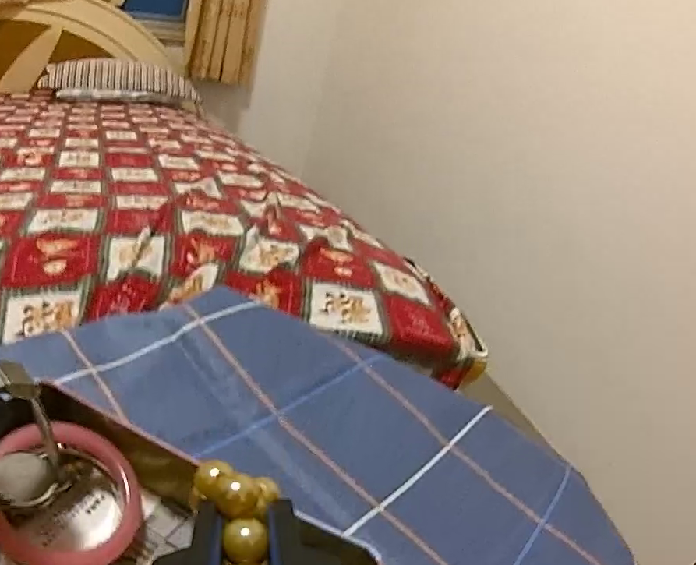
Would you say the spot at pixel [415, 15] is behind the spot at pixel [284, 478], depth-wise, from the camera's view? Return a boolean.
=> True
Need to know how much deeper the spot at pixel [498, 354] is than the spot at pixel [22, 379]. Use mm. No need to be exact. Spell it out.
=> One thousand three hundred seventy-nine millimetres.
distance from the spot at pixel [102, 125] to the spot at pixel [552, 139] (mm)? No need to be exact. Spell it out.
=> One thousand two hundred ninety-five millimetres.
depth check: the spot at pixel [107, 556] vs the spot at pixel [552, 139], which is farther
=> The spot at pixel [552, 139].
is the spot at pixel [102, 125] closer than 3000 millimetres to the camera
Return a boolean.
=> True
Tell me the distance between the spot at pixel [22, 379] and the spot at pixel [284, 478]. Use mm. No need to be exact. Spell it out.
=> One hundred seventy-one millimetres.
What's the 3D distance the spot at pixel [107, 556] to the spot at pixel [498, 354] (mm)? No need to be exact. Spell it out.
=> One thousand four hundred eighty-six millimetres.
